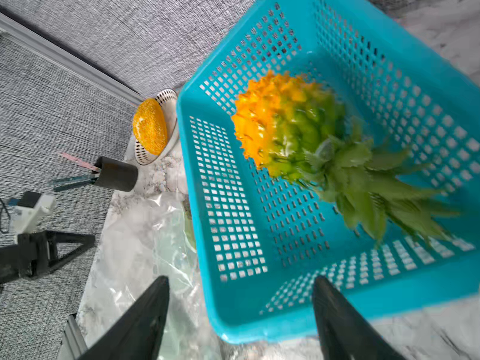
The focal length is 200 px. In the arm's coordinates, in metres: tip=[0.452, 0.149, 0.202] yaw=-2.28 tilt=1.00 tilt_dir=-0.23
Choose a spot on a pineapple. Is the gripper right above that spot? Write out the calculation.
Pineapple: pixel (293, 136)
Spot straight below the gripper: (337, 273)
Gap right in the picture ≈ 0.003 m
Gap up in the picture ≈ 0.117 m
Picture right, in the arm's axes = (cos(yaw), sin(yaw)) = (cos(-2.28), sin(-2.28)) = (-0.651, -0.759)
Picture up, in the arm's axes = (-sin(yaw), cos(yaw)) = (0.759, -0.651)
Move = gap right × picture right + gap up × picture up = 0.003 × (-0.651, -0.759) + 0.117 × (0.759, -0.651) = (0.087, -0.078) m
Goal = tip + move = (0.452, 0.149) + (0.087, -0.078) = (0.539, 0.071) m
Distance to move = √(0.087² + (-0.078)²) = 0.117 m
Lined up (within 0.02 m)? 0.117 ≥ 0.02, so no
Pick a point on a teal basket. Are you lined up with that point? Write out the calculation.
Teal basket: pixel (275, 238)
Spot straight below the gripper: (337, 273)
Gap right in the picture ≈ -0.080 m
Gap up in the picture ≈ 0.042 m
Picture right, in the arm's axes = (cos(yaw), sin(yaw)) = (cos(-2.28), sin(-2.28)) = (-0.651, -0.759)
Picture up, in the arm's axes = (-sin(yaw), cos(yaw)) = (0.759, -0.651)
Move = gap right × picture right + gap up × picture up = -0.080 × (-0.651, -0.759) + 0.042 × (0.759, -0.651) = (0.084, 0.033) m
Goal = tip + move = (0.452, 0.149) + (0.084, 0.033) = (0.536, 0.182) m
Distance to move = √(0.084² + 0.033²) = 0.090 m
Lined up (within 0.02 m)? 0.090 ≥ 0.02, so no
